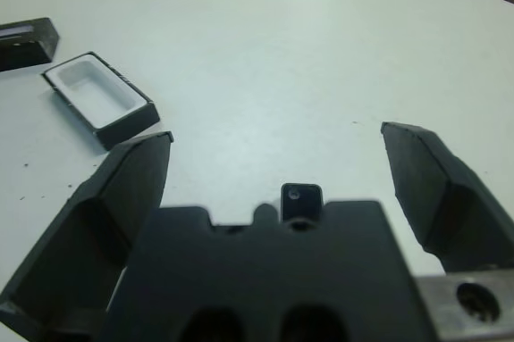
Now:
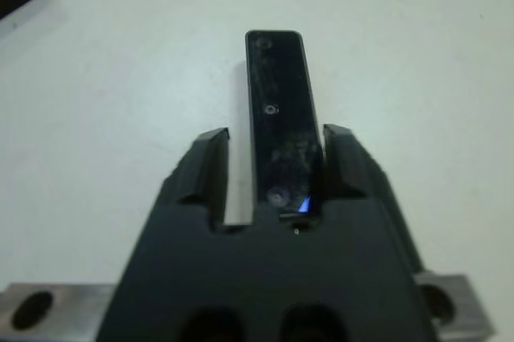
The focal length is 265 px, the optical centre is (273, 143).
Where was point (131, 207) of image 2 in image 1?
hidden
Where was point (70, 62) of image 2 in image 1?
[166, 186]
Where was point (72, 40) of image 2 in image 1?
[170, 168]
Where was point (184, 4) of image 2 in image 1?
[247, 145]
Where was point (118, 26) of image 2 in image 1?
[201, 160]
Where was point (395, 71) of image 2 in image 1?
[401, 223]
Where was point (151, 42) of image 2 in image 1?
[220, 176]
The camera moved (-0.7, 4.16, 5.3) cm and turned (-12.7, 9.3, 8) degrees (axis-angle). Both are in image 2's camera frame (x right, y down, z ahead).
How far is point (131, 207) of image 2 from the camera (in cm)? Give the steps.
Match in image 1: hidden, so can't triangulate
Depth ≈ 10.0 cm
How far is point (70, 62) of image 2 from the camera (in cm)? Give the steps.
Match in image 1: (166, 186)
Lens distortion: small
Corrected for the turn = (166, 186) rotated by (12.7, -9.3, -8) degrees = (118, 147)
Disparity in y = 147 − 62 = 85 px
Pixels from centre = 147 − 143 = 4 px
Depth = (focal length × move down − pixels from centre × move ahead) ÷ disparity = (265 × 4.16 − 4 × 5.3) ÷ 85 = (1102.4 − 21.2) ÷ 85 = 1081.2 ÷ 85 = 12.7 cm
